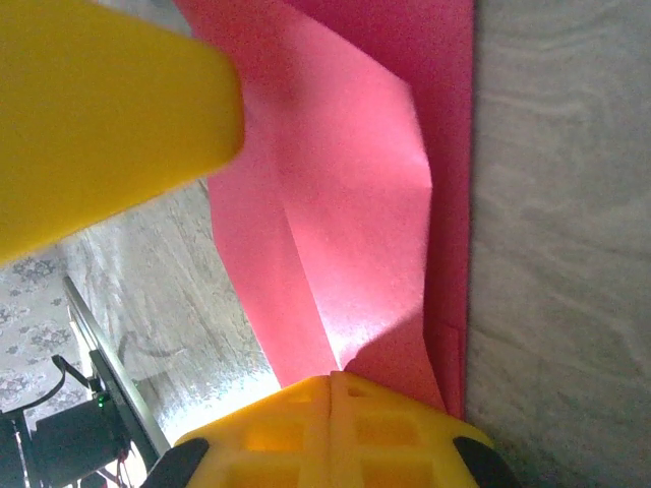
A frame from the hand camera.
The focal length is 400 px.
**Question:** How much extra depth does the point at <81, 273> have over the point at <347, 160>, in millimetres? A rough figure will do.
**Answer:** 341 mm

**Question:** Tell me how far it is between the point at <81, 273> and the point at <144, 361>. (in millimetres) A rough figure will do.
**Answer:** 207 mm

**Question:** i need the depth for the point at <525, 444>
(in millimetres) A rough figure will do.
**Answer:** 62 mm

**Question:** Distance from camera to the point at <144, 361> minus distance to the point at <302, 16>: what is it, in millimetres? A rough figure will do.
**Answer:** 192 mm

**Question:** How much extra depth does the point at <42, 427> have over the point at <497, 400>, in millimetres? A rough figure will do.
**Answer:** 278 mm

